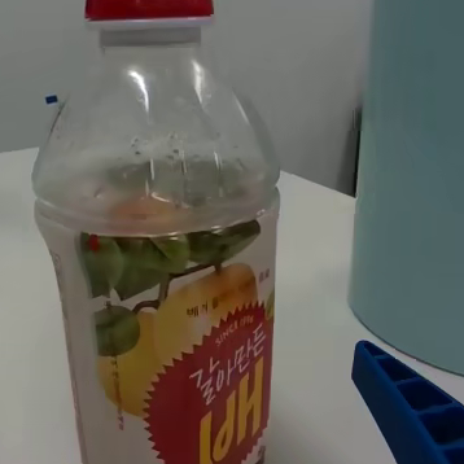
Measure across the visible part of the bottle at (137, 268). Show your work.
Real size: about 6.0 cm
Edges: (55, 268), (275, 268)
Size in the image = 275 - 55 = 220 px
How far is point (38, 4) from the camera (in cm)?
120.4
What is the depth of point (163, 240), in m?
0.115
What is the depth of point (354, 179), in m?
1.897
